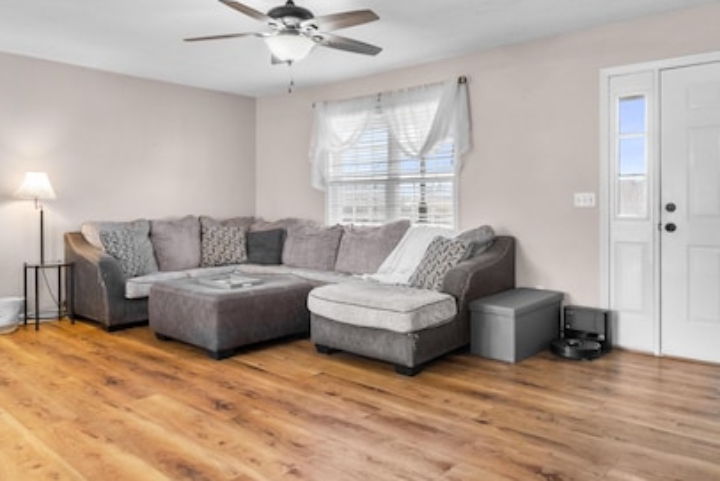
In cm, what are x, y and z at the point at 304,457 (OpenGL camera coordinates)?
(-24, -92, -246)

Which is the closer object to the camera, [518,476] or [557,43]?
[518,476]

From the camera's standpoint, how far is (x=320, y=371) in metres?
3.67

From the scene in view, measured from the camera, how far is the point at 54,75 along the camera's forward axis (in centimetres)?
503

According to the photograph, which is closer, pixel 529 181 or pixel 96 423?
pixel 96 423

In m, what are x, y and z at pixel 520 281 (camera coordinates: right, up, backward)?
(1.30, -0.32, -4.69)

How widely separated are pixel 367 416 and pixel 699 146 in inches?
112

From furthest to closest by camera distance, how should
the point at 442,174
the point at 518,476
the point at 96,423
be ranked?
1. the point at 442,174
2. the point at 96,423
3. the point at 518,476

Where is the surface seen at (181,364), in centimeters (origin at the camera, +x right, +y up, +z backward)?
(-119, -82, -378)

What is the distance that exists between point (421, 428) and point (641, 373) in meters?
1.73

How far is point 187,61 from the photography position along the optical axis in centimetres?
503

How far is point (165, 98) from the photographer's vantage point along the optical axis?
5879 mm

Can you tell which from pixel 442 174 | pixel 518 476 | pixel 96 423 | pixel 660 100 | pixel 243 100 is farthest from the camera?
pixel 243 100

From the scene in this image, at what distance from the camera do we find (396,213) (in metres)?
5.57

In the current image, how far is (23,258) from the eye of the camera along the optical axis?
4.94 meters

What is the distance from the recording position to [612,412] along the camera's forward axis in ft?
9.87

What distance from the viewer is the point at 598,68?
4.21 meters

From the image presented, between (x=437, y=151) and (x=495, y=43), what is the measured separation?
3.49 ft

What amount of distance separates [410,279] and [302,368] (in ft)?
3.56

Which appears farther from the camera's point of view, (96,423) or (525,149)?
(525,149)

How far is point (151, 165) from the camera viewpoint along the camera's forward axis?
580cm

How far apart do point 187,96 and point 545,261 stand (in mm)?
4072

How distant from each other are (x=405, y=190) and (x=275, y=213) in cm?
186
